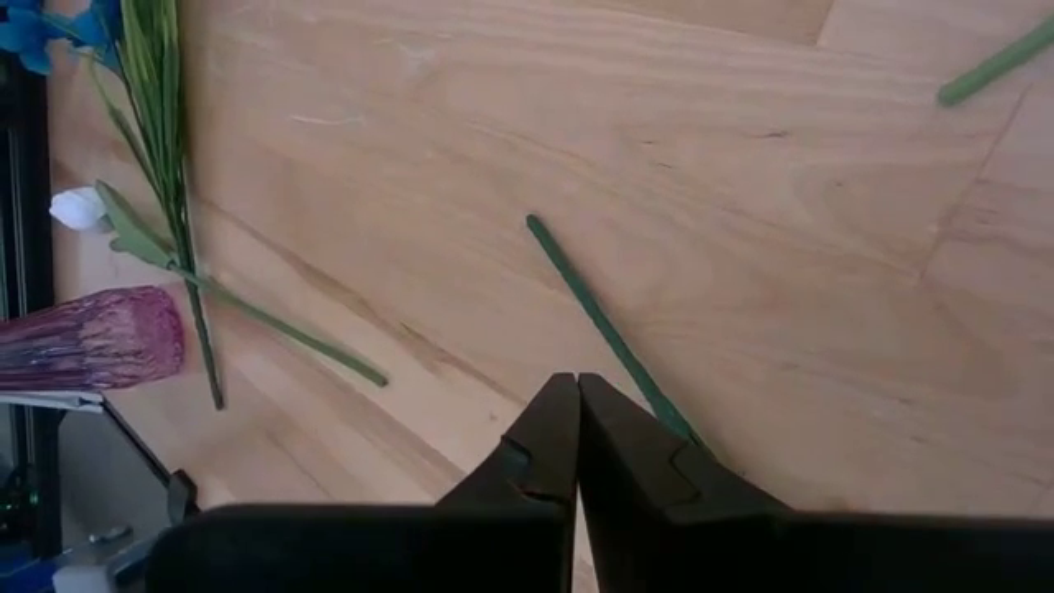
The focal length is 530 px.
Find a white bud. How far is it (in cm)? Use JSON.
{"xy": [78, 208], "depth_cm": 36.6}
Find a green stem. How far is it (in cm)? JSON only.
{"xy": [203, 282], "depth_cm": 33.1}
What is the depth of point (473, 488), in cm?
6.0
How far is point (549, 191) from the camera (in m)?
0.196
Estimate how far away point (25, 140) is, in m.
0.439
